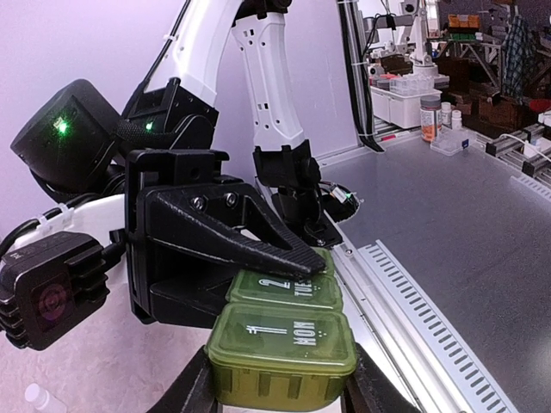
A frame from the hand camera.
Is the gripper's horizontal pixel coordinate larger or smaller than the tiny white bottle at (40, 393)'s, when x is measured from the left edge of the camera image?
Answer: Larger.
If a tracker's offset is estimated x minus true x (rightward positive), and it put the estimate on the lid at (272, 339) when the truth was the tiny white bottle at (40, 393), is the offset negative or positive?
Answer: Positive.
To bring the camera into contact with one of the tiny white bottle at (40, 393) or the lid at (272, 339), which needs less travel?
Answer: The lid.
